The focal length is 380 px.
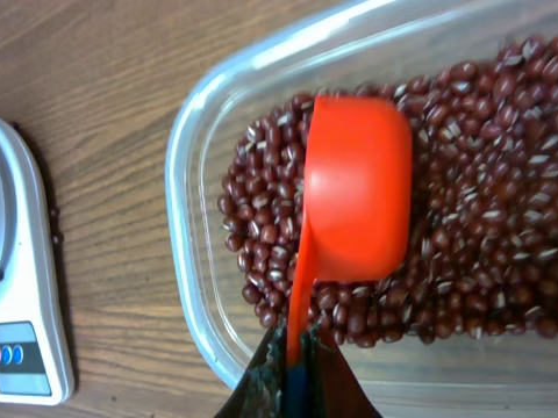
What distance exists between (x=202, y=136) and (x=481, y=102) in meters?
0.095

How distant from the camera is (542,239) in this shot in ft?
0.375

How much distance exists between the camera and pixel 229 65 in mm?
120

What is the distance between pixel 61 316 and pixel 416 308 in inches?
10.14

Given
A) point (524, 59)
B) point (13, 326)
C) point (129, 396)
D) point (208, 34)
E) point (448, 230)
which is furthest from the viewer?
point (13, 326)

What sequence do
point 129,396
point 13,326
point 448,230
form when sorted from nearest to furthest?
point 448,230 < point 129,396 < point 13,326

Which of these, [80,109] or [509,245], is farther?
[80,109]

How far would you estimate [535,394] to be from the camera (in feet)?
0.467

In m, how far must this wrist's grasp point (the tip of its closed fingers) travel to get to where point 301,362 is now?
0.021

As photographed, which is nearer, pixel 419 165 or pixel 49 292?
pixel 419 165

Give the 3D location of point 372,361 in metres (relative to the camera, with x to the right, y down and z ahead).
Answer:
(0.044, 0.072, 0.175)

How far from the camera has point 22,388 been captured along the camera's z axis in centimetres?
28.8

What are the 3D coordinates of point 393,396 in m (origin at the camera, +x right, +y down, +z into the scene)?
(0.053, 0.087, 0.170)

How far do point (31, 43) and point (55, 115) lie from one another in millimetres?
64

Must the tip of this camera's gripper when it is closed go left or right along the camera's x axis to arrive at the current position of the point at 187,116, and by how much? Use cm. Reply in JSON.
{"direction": "left", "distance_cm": 3.7}

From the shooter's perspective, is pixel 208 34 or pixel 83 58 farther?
pixel 83 58

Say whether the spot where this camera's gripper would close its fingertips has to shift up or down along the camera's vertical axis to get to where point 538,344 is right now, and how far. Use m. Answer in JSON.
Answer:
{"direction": "down", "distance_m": 0.019}

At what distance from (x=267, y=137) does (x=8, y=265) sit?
0.238 meters

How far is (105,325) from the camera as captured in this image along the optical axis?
0.267m

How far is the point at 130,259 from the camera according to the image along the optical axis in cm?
25.3

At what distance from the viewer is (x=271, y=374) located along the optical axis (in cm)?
6.7

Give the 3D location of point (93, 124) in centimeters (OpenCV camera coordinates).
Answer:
(-12.6, -5.8, 26.8)

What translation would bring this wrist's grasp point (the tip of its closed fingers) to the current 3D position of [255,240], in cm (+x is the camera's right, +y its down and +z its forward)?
(-1.6, -2.2, 4.9)

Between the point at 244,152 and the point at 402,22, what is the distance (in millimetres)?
92

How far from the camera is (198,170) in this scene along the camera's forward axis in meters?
0.136

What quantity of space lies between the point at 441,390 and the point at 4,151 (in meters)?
0.311

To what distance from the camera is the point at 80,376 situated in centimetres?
28.1
